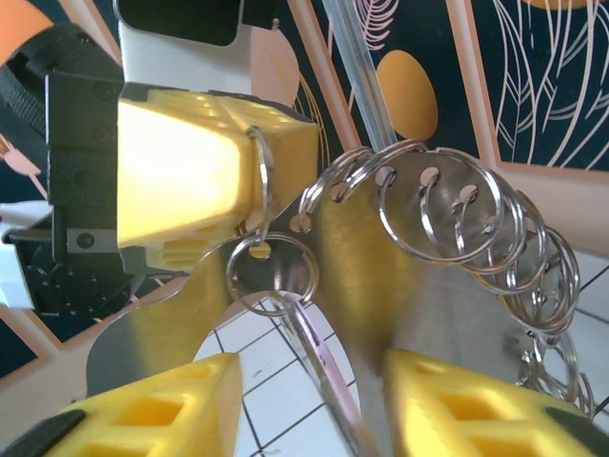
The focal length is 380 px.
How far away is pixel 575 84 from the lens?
0.440 metres

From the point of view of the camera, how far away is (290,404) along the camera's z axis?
497 mm

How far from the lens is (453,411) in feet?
0.232

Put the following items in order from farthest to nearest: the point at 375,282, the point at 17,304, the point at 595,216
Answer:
the point at 595,216 → the point at 17,304 → the point at 375,282

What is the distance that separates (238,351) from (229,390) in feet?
1.938

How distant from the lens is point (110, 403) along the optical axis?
0.067m

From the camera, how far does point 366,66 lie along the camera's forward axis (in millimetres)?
749

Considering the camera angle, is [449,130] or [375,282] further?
[449,130]

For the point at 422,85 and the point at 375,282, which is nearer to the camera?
the point at 375,282

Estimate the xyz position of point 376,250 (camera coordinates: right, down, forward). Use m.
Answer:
(0.019, 0.005, 0.099)

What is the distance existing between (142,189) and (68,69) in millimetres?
149

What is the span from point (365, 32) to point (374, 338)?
2.448 ft

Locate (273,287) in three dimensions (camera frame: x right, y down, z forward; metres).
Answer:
(-0.007, 0.013, 0.090)

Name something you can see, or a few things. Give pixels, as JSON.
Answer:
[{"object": "thin lilac-edged key", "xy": [319, 381]}]

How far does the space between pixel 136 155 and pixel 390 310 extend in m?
0.073

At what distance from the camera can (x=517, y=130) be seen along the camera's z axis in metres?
0.540

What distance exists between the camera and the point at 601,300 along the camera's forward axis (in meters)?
0.442

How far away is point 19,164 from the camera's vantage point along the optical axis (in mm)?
584
